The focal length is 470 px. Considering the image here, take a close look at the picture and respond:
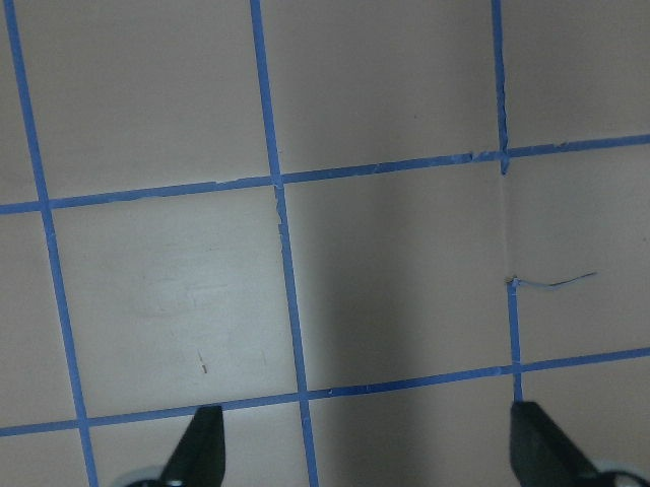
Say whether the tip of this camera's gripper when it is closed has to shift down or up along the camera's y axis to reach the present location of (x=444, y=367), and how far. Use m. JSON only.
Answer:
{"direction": "down", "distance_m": 0.080}

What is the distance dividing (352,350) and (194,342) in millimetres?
173

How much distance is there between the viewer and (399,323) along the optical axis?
0.52 meters

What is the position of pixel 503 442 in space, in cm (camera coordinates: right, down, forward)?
(20.2, 22.7, 54.1)

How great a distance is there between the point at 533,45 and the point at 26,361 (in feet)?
2.07

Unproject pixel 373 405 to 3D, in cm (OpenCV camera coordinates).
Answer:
(5.1, 18.0, 52.8)

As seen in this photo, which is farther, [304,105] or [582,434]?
[582,434]

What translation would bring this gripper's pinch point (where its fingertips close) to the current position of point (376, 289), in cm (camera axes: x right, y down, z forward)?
(4.0, -0.9, 35.2)

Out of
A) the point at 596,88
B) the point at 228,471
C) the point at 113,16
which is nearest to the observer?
the point at 113,16

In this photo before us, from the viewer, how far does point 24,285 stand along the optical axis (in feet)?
1.62

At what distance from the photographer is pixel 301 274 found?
1.662 ft

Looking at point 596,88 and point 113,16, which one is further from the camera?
point 596,88

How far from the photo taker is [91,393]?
0.51 meters

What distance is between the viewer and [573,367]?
1.752 feet

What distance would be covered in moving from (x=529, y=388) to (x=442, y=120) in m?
0.32

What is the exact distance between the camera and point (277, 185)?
19.46 inches

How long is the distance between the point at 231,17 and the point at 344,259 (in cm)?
27.2

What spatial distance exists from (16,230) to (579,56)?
0.61 meters

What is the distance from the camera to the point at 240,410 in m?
0.52

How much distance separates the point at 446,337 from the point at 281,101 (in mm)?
309

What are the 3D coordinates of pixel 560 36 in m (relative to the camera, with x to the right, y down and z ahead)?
(0.242, -0.218, 0.489)

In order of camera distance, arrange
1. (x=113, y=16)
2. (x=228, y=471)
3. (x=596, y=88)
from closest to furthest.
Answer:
(x=113, y=16) → (x=596, y=88) → (x=228, y=471)

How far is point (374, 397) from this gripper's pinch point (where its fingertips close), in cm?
38.6

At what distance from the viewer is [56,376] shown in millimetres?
507

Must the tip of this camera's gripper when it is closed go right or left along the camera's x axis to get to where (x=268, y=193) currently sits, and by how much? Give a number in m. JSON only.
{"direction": "left", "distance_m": 0.074}

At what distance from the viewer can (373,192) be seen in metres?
0.50
